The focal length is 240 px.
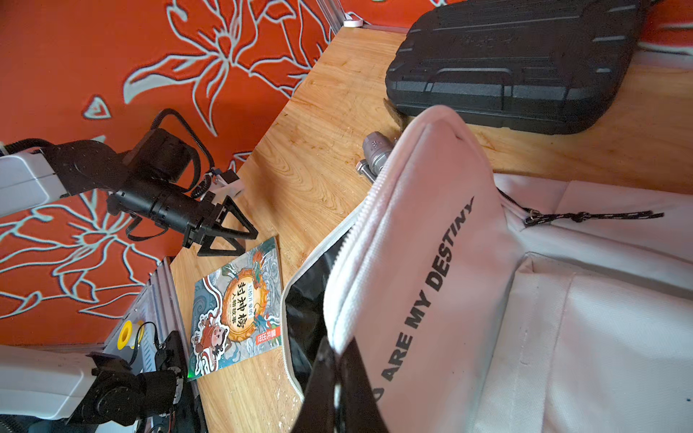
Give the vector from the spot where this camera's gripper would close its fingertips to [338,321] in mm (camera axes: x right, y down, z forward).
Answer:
(1, -15, -12)

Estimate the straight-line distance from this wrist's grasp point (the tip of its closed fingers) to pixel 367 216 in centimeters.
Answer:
4.9

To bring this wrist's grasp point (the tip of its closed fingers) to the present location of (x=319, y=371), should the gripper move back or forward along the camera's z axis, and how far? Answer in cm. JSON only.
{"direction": "back", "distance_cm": 2.1}

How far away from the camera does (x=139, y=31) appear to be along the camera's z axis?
43.1 centimetres

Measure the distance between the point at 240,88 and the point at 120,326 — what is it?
2.169ft

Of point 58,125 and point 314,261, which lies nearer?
point 314,261

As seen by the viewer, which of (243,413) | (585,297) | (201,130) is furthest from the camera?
(201,130)

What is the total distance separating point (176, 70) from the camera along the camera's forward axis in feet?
1.596

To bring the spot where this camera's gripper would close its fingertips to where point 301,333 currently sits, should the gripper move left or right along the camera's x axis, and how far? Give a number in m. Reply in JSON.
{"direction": "left", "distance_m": 0.042}

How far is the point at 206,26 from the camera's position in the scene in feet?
1.580

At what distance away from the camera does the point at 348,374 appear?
0.237 ft

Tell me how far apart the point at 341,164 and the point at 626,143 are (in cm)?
34.2

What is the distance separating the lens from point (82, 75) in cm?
41.4

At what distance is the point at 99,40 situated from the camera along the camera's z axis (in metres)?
0.407

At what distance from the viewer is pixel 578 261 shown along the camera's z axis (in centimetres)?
21.3

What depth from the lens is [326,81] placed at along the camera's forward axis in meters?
0.543

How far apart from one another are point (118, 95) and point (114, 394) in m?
0.469

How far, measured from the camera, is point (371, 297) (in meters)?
0.090

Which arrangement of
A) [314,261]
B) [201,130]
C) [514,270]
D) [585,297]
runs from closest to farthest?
[585,297], [514,270], [314,261], [201,130]

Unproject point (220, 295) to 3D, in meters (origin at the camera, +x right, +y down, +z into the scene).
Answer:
(-0.232, 0.159, 0.477)

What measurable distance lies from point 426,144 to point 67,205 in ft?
2.255

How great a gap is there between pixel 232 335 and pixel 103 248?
15.56 inches

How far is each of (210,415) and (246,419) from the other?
0.081 metres

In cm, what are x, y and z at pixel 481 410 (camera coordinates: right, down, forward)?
(12.0, 15.8, 20.3)

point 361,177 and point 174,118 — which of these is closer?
point 361,177

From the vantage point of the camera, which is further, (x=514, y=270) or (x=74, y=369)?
(x=74, y=369)

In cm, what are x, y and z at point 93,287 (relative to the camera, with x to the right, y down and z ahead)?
(-58.7, 17.7, 58.1)
